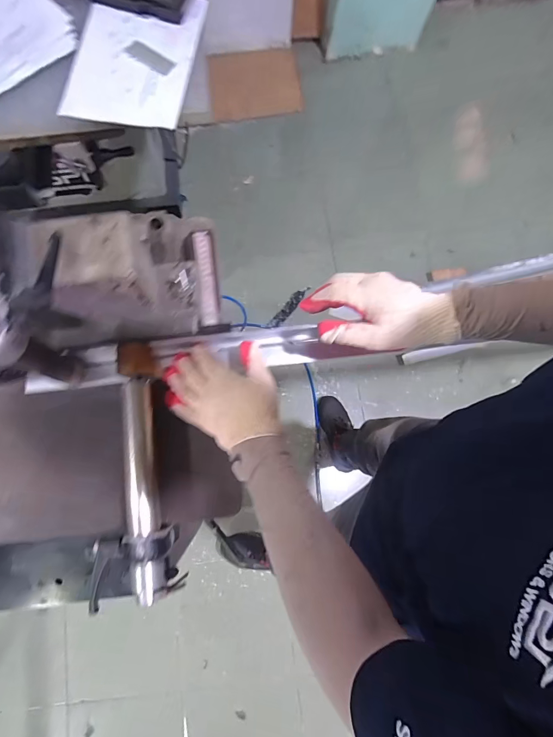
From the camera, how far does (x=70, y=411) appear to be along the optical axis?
487 mm

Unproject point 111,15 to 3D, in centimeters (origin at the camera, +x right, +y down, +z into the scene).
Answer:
(-31.3, -65.2, 65.8)

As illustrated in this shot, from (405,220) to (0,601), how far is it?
2.101m

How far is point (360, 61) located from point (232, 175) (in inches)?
37.05

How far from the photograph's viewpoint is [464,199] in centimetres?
196.4

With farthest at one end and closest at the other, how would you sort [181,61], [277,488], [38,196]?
[38,196]
[181,61]
[277,488]

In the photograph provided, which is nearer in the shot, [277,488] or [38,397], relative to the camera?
[277,488]

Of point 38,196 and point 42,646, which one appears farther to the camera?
point 42,646

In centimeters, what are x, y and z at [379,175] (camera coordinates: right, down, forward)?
(48.7, -95.1, 191.1)

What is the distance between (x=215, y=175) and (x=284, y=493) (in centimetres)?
177.6

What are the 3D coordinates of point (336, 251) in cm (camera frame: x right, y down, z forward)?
(25.3, -52.8, 171.1)

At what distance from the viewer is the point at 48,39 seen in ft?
2.110

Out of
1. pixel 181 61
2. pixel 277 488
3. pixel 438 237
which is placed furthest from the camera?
pixel 438 237

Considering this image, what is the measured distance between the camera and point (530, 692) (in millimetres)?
159

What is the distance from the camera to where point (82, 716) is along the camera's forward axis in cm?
113.6

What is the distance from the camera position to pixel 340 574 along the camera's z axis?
316 millimetres

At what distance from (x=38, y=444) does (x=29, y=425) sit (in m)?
0.032

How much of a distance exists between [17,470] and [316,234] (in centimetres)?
173.3

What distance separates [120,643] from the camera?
1.207 metres

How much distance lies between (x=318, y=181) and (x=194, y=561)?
5.908 feet

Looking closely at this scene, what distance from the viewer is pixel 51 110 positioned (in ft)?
1.976

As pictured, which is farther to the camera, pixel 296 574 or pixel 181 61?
pixel 181 61

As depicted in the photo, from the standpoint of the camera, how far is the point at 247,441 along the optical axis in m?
0.393
